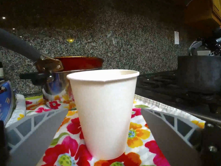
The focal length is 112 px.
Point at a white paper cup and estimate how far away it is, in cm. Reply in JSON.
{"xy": [103, 114], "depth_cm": 11.4}
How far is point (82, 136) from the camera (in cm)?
18.1
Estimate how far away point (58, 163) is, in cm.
11.9
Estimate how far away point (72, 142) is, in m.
0.16
